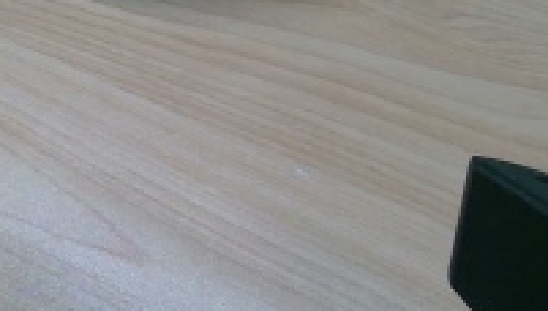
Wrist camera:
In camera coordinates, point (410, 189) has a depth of 175 millimeters.
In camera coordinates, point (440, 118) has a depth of 199 millimeters.
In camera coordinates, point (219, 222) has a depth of 151 millimeters.
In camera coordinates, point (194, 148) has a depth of 166 millimeters.
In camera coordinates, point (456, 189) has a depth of 179 millimeters.
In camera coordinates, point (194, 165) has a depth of 162 millimeters.
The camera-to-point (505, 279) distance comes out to 92 millimeters.
